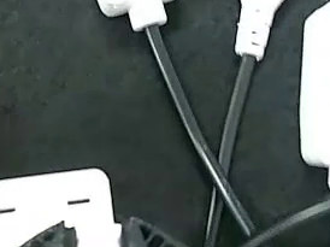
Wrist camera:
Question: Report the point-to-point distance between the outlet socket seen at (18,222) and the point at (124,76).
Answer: It comes to 60 millimetres.

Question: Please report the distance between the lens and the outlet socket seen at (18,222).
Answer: Close to 154 millimetres.

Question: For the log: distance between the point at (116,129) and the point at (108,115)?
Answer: Somewhere around 6 millimetres.

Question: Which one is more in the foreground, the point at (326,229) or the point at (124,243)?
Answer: The point at (124,243) is closest.

